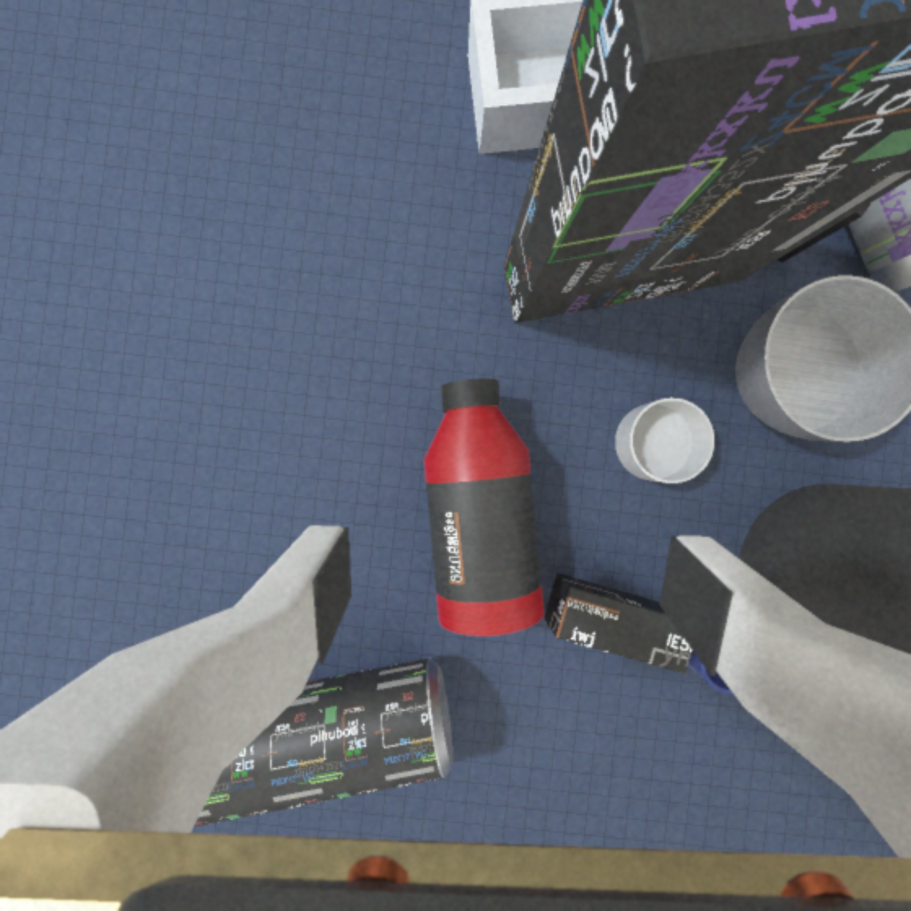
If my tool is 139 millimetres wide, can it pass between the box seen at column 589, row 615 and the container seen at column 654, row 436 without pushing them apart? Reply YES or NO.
NO.

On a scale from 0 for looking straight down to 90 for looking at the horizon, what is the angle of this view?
About 1 deg.

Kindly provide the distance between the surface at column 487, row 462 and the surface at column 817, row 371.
About 206 millimetres.

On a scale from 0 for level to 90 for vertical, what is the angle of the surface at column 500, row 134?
About 90 deg.

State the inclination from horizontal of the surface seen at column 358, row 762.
About 1 deg.

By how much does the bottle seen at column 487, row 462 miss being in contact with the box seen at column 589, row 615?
About 10 millimetres.

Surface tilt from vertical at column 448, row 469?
About 55 deg.

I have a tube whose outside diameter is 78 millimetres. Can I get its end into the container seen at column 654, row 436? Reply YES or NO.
NO.

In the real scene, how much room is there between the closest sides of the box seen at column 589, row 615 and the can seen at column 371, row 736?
About 63 millimetres.

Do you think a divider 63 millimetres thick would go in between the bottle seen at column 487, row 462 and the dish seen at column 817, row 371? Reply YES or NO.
YES.

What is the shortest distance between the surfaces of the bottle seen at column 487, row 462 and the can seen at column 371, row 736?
About 23 millimetres.

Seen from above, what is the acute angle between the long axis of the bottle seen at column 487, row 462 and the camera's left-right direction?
About 85 deg.

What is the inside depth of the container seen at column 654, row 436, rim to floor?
About 18 millimetres.

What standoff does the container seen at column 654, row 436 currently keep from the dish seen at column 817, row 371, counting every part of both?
About 28 millimetres.

